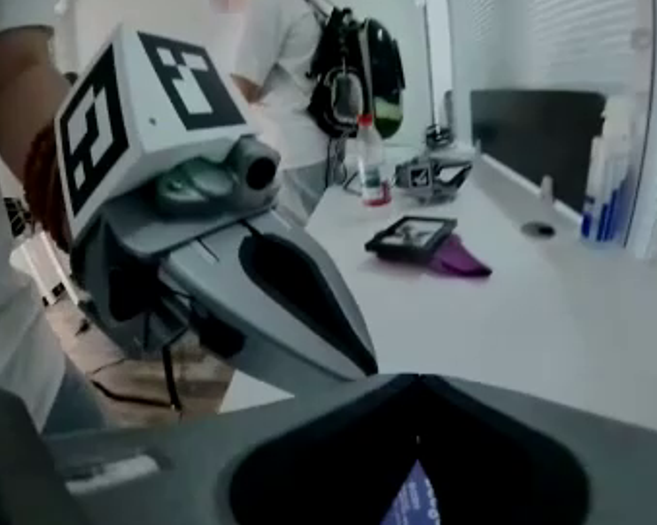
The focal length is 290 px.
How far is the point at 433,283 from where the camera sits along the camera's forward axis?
0.401m

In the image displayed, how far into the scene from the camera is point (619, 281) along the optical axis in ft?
0.914

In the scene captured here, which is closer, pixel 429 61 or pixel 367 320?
pixel 367 320

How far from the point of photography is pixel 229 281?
0.434 feet

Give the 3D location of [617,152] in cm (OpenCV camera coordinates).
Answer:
(40.2, -15.3, 26.3)

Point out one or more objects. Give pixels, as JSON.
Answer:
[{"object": "person", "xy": [266, 51]}]

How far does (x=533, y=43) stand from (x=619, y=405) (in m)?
0.805

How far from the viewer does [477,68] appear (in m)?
0.904

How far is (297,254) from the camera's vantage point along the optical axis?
0.174 metres

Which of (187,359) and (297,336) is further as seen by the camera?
(187,359)

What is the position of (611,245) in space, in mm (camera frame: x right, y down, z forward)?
(467, -16, 342)

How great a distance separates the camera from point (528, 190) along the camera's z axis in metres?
0.598

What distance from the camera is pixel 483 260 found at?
41.4 cm

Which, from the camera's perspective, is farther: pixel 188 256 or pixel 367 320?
pixel 367 320

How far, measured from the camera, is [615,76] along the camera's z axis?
26.8 centimetres

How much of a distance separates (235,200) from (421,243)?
1.117 ft

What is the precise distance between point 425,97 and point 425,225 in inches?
80.97

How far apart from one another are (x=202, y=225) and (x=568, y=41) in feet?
2.349
